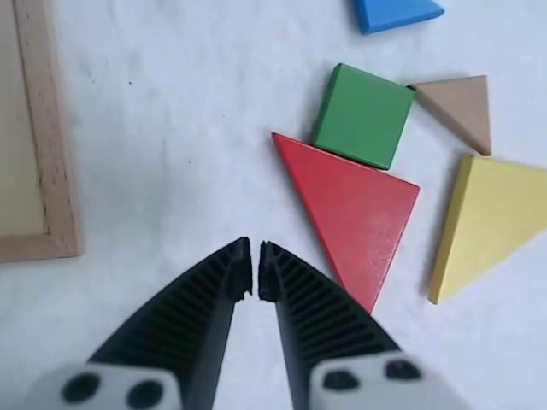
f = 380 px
| the tan triangle at pixel (461, 102) camera distance | 167 mm |
| measured depth of point (254, 113) | 168 mm |
| distance between point (366, 293) and the yellow triangle at pixel (487, 214) | 65 mm |
| true distance the red triangle at pixel (355, 209) to the green square at pixel (363, 115) | 40 mm |
| 3D distance between point (180, 44) and the tan triangle at pixel (461, 102) | 122 mm |
